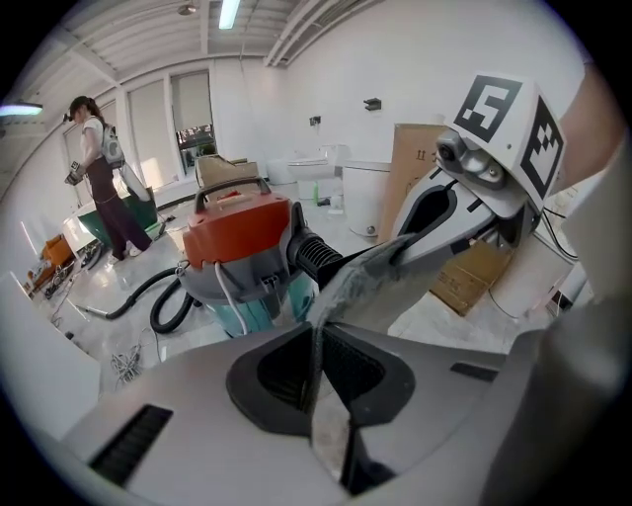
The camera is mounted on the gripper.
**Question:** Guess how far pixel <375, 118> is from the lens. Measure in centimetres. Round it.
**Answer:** 126 centimetres

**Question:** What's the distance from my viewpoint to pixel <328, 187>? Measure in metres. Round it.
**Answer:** 1.78 metres

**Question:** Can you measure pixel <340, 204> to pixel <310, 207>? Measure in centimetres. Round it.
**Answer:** 32 centimetres

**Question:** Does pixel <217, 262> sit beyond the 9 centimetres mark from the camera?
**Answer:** yes

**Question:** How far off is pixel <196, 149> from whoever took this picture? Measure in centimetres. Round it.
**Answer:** 217 centimetres

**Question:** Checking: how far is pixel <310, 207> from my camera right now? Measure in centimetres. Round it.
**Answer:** 155 centimetres

